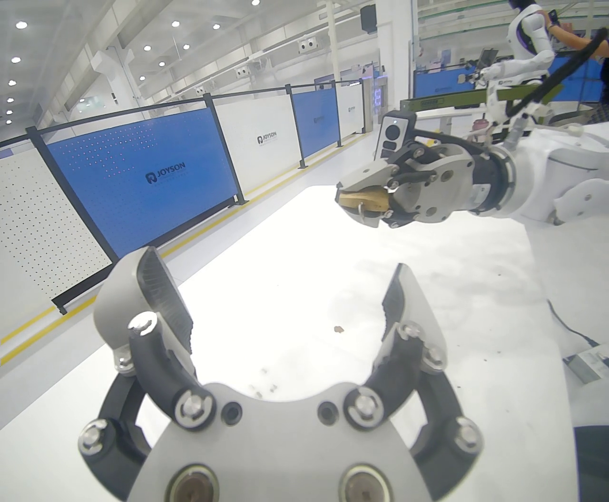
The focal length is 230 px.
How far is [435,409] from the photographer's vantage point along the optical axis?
0.069 meters

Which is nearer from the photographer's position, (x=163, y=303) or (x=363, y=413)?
(x=363, y=413)

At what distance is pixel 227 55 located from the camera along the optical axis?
4.635m

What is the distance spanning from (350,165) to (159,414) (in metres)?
3.529

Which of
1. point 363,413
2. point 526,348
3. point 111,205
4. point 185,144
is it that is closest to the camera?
point 363,413

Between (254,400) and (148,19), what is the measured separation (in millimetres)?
5873

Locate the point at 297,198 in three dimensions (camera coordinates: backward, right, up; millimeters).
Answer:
(-776, 31, 188)

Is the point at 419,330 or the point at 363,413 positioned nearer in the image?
the point at 363,413

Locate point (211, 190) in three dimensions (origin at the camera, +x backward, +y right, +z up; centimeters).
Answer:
(-241.5, -81.2, 66.9)

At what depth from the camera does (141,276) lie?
0.305ft

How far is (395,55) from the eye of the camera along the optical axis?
12.465 feet

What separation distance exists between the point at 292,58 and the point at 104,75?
12.173ft

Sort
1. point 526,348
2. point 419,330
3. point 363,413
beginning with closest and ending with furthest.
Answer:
point 363,413 → point 419,330 → point 526,348

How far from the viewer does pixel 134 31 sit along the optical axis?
3.650 meters

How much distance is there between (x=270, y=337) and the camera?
325 millimetres

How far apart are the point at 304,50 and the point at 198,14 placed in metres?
2.135

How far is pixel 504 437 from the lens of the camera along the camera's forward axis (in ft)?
0.592

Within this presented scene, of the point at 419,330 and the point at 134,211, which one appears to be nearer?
the point at 419,330

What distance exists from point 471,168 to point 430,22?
5749 millimetres

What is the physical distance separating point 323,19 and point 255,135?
3.816m

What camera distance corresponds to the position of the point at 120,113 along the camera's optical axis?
1.662m

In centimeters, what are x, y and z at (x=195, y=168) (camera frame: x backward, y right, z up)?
(-221.3, -91.2, 83.7)

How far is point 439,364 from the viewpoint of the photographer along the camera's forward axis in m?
0.076
